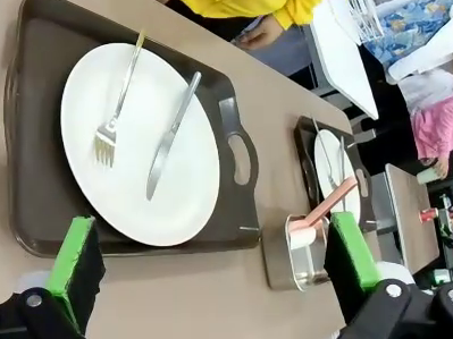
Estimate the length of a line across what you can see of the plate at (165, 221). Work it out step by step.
True size ≈ 25.2 cm
Opposite edges: (96, 47), (183, 241)
Size in pixels = √((183 − 96)² + (241 − 47)²) = 213 px
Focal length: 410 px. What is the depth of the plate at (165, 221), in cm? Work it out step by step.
Distance from the camera = focal length × true size / size in pixels = 410 × 25.2 / 213 = 48.5 cm
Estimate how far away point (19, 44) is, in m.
0.401
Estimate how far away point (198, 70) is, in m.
0.630
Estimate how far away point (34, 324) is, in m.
0.082
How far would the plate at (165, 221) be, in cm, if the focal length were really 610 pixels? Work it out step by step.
Distance from the camera = focal length × true size / size in pixels = 610 × 25.2 / 213 = 72.2 cm
